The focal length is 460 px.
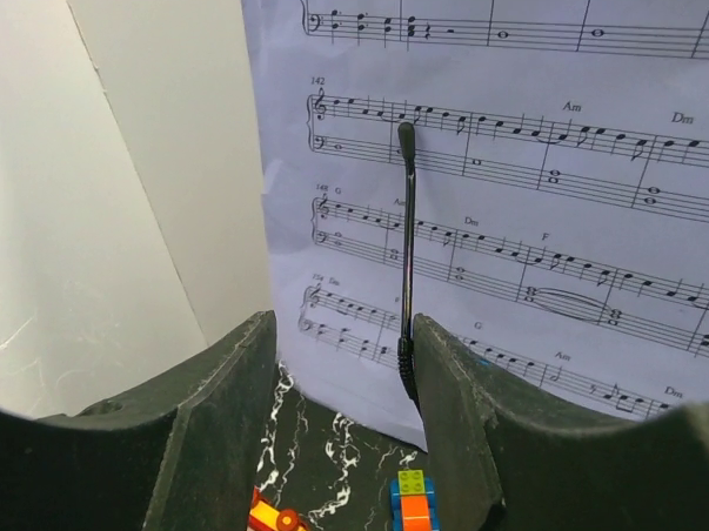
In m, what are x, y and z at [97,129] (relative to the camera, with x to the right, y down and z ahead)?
(-0.329, -0.174, 0.581)

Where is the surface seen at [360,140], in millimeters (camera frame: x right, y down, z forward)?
(2, -46, 169)

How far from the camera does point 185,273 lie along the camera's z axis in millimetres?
778

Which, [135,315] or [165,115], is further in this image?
[135,315]

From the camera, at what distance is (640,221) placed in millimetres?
139

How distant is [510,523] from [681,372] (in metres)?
0.12

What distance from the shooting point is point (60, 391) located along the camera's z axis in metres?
0.52

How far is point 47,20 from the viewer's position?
1.654 ft

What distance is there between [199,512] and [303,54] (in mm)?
147

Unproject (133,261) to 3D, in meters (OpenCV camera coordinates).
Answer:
(-0.316, -0.006, 0.653)

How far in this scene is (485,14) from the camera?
13.3 centimetres

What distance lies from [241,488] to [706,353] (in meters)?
0.14

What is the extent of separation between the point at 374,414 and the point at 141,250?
580 millimetres

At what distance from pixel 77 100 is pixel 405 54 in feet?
1.80

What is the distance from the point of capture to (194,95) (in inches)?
23.31

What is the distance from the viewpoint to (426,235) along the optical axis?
17.3cm

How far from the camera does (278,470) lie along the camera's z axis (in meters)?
0.66

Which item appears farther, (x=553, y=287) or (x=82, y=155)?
(x=82, y=155)

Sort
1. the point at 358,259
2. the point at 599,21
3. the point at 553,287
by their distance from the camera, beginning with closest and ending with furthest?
1. the point at 599,21
2. the point at 553,287
3. the point at 358,259

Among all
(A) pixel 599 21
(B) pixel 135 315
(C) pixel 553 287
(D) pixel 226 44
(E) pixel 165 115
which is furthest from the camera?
(B) pixel 135 315

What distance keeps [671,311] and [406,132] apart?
10.3cm

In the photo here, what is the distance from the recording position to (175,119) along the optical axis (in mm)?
614
